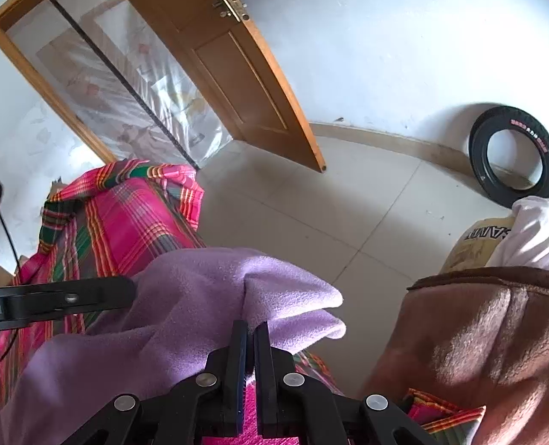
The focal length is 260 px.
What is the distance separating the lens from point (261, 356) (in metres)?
0.087

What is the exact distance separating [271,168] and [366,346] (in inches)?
44.00

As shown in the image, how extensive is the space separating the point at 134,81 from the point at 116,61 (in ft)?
0.722

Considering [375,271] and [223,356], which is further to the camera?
[375,271]

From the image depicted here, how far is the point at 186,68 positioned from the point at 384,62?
1328 millimetres

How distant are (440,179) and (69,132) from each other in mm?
1863

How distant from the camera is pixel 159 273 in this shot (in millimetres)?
152

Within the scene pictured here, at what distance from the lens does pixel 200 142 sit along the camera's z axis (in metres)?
1.937

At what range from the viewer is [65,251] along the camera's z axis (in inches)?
14.66

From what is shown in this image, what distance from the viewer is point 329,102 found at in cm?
130.1

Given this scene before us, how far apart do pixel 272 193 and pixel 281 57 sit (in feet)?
2.544

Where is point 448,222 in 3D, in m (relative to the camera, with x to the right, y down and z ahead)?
(0.654, -0.023, 0.835)

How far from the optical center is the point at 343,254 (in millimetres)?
952

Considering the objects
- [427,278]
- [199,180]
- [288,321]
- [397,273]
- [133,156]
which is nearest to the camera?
[288,321]

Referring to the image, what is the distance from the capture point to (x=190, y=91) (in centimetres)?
173.5

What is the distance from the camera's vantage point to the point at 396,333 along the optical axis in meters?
0.371

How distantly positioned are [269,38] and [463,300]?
144.5 cm

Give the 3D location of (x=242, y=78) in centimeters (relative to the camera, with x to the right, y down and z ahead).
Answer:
(-14.0, -72.5, 116.8)

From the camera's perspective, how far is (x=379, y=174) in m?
1.131

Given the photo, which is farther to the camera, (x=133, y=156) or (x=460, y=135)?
(x=133, y=156)

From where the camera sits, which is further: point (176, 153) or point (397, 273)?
point (176, 153)

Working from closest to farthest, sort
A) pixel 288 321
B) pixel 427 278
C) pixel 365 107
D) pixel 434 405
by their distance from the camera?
pixel 288 321 < pixel 434 405 < pixel 427 278 < pixel 365 107

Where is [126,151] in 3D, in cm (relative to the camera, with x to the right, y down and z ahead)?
(-100.3, -52.4, 156.6)
